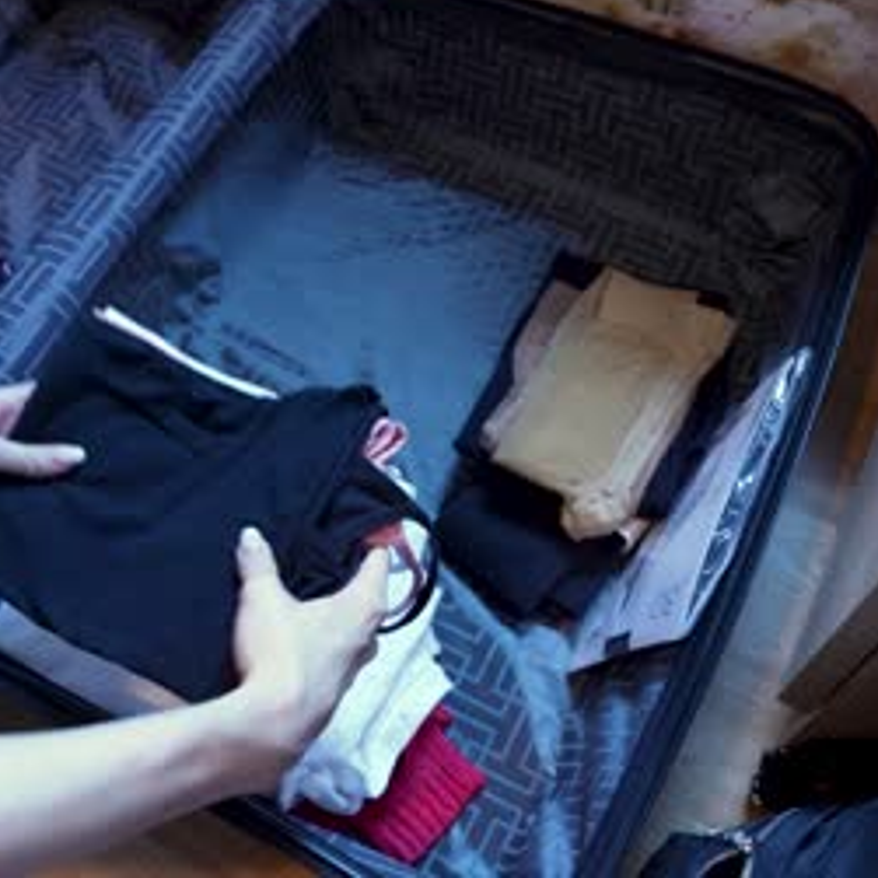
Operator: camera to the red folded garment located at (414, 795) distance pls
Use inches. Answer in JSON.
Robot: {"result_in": 44.9}
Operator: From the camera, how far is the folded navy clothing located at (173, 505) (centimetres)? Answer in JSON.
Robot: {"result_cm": 107.9}
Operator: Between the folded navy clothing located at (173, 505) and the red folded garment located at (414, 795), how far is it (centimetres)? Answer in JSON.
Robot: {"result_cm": 26.7}
